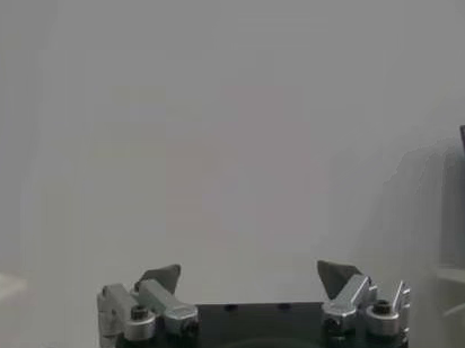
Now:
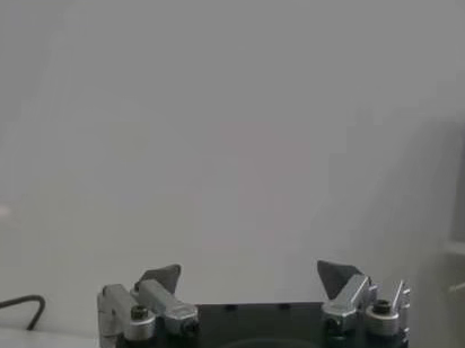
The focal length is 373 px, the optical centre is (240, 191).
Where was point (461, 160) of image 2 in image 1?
[443, 187]
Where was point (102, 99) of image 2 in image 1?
[101, 156]
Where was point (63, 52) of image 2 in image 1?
[64, 115]
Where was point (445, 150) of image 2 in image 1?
[427, 179]
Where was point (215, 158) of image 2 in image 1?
[210, 203]
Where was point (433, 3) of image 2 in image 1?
[404, 44]
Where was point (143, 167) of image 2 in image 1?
[144, 216]
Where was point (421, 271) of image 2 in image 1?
[415, 297]
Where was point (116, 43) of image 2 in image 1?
[113, 103]
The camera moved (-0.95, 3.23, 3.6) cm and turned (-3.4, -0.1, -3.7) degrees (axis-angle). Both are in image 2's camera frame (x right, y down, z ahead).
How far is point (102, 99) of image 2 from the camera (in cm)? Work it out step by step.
Match in image 1: (101, 156)
Lens distortion: small
Corrected for the turn = (101, 156) rotated by (3.4, 0.1, 3.7) degrees = (104, 125)
Parallax in y = 125 - 99 = 26 px
Pixels from centre = 125 - 191 = -66 px
Depth = (focal length * move down - pixels from centre * move ahead) / parallax = (373 * 3.23 - (-66) * 3.6) / 26 = (1204.79 - (-237.6)) / 26 = 1442.39 / 26 = 55.5 cm
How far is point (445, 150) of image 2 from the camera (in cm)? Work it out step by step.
Match in image 1: (427, 179)
Lens distortion: small
Corrected for the turn = (427, 179) rotated by (3.4, 0.1, 3.7) degrees = (429, 169)
Parallax in y = 169 - 150 = 19 px
Pixels from centre = 169 - 191 = -22 px
Depth = (focal length * move down - pixels from centre * move ahead) / parallax = (373 * 3.23 - (-22) * 3.6) / 19 = (1204.79 - (-79.2)) / 19 = 1283.99 / 19 = 67.6 cm
